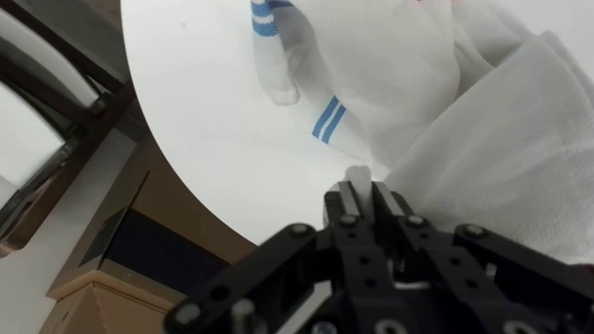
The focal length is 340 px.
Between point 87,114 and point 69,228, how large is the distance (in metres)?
0.53

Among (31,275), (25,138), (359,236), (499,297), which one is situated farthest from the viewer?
(31,275)

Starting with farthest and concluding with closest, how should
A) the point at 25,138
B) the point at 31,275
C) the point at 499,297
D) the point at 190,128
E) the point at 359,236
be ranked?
the point at 31,275
the point at 25,138
the point at 190,128
the point at 359,236
the point at 499,297

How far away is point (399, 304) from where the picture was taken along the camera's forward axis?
7.9 cm

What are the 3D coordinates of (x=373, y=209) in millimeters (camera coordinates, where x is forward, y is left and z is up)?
(160, -36, -20)

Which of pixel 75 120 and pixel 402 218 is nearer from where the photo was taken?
pixel 402 218

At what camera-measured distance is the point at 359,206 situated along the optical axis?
0.484 feet

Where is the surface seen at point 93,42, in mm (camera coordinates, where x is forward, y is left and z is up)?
(1340, 802, 493)

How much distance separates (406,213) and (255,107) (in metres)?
0.34

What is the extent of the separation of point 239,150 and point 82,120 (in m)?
0.64

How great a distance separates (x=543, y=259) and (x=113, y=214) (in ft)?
3.84

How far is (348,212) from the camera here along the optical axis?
0.458ft

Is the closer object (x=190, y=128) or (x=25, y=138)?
(x=190, y=128)

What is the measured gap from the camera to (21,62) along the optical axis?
2.817ft

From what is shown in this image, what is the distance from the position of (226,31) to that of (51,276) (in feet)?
3.79

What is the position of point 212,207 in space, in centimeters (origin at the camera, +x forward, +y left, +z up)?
(63.8, 15.9, -7.4)

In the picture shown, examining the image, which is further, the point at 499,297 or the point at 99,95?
the point at 99,95

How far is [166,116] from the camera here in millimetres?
473

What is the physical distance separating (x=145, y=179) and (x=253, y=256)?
3.525 feet

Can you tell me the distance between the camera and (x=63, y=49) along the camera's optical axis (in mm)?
953

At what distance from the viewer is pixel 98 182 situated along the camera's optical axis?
4.514 feet

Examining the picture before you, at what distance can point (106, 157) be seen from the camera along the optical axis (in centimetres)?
145.7

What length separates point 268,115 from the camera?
1.480ft
